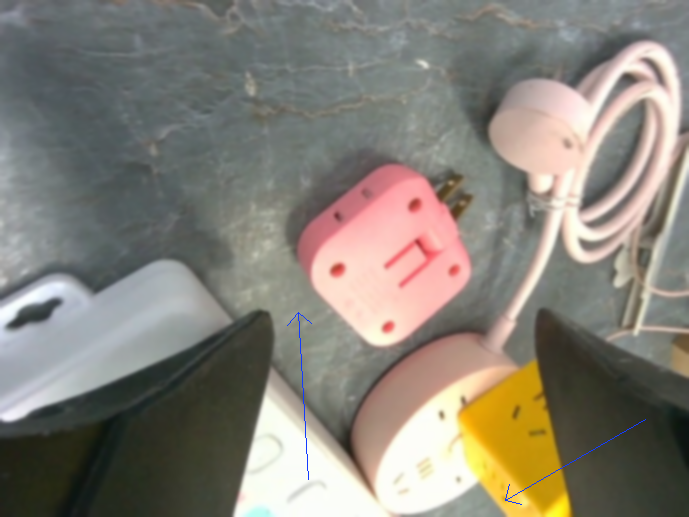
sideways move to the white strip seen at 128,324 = 7 cm to the left
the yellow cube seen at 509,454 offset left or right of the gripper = 5 cm to the right
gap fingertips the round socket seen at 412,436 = 9 cm
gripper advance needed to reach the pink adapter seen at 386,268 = 3 cm
